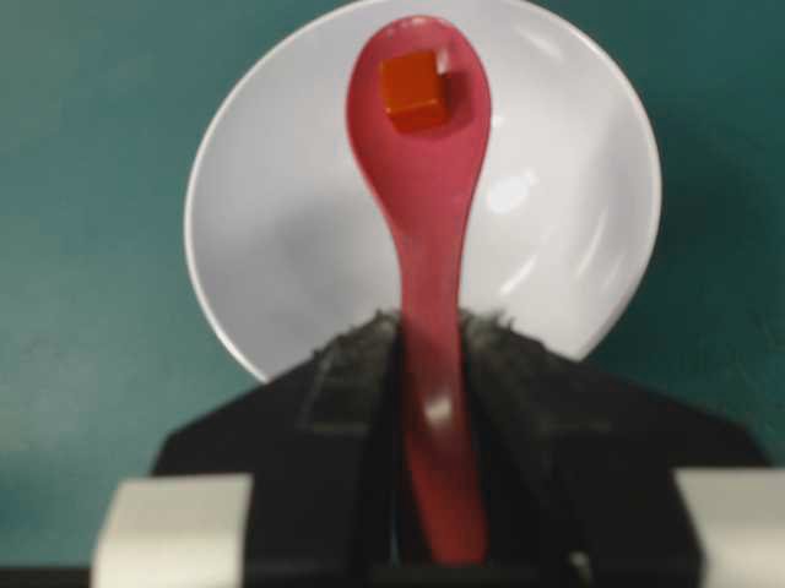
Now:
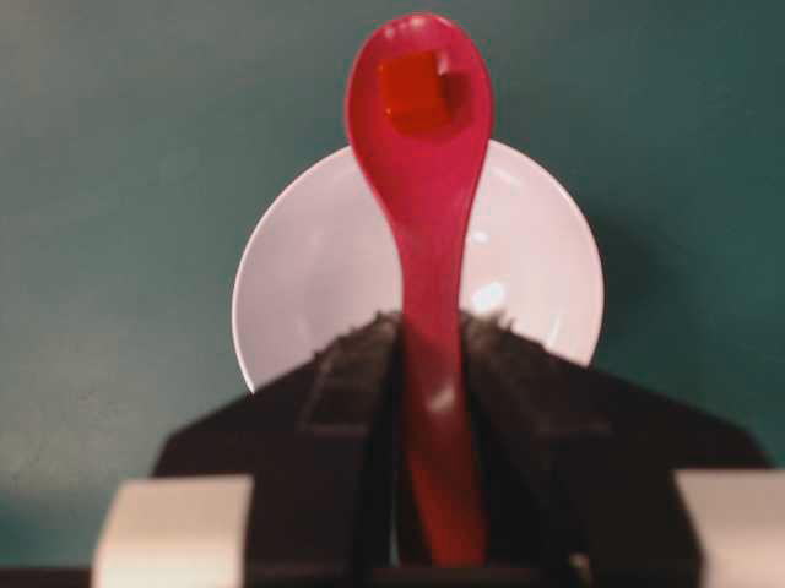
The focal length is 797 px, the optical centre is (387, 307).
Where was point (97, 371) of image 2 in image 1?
[44, 319]
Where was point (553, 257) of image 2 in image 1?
[593, 150]
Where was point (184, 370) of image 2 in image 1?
[146, 313]
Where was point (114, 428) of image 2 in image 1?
[65, 384]
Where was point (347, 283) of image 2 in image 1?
[336, 199]
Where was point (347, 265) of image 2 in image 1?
[336, 177]
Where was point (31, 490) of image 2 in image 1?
out of view
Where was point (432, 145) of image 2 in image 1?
moved
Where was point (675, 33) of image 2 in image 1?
out of view
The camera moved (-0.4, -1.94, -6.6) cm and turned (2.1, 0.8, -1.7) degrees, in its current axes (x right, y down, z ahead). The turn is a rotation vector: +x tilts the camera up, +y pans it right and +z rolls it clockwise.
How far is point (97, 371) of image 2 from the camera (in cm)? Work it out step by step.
In image 1: (44, 319)
Lens distortion: small
Without the rotation = (44, 319) rotated by (-2.1, -0.8, 1.7) degrees = (30, 338)
Shift in x = 30 - 97 = -67 px
Pixels from centre = 30 - 387 = -357 px
Depth = (focal length * move right - pixels from centre * move ahead) / shift = (797 * (-0.4) - (-357) * (-6.6)) / (-67) = (-318.8 - 2356.2) / (-67) = -2675 / (-67) = 39.9 cm
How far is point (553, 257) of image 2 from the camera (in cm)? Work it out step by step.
In image 1: (593, 150)
Lens distortion: small
Without the rotation = (593, 150) rotated by (-2.1, -0.8, 1.7) degrees = (584, 187)
Shift in y = 187 - 257 = -70 px
Pixels from centre = 187 - 307 = -120 px
Depth = (focal length * move down - pixels from centre * move ahead) / shift = (797 * (-1.94) - (-120) * (-6.6)) / (-70) = (-1546.18 - 792) / (-70) = -2338.18 / (-70) = 33.4 cm
